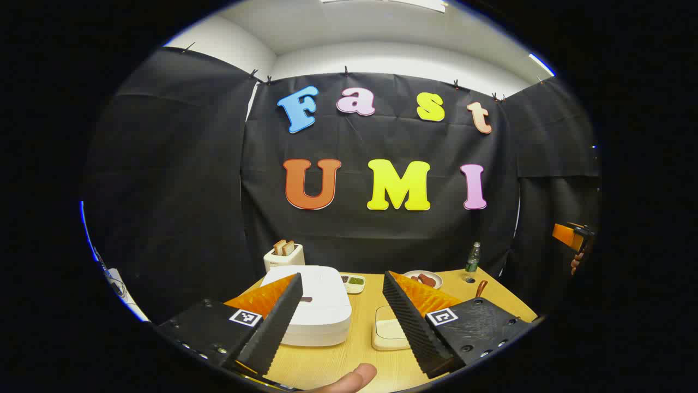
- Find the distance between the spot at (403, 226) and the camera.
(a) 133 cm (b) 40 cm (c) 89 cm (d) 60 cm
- c
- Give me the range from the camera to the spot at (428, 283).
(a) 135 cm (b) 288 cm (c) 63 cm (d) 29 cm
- c
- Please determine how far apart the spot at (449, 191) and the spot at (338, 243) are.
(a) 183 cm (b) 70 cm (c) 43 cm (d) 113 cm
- b
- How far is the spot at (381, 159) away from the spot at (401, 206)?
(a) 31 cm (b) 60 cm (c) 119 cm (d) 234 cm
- a
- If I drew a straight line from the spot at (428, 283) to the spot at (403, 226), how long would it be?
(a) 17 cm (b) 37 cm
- b
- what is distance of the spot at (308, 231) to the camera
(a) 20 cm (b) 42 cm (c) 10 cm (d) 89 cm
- d
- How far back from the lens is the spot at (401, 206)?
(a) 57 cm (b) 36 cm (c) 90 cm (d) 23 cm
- c
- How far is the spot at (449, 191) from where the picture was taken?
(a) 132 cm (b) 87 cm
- b
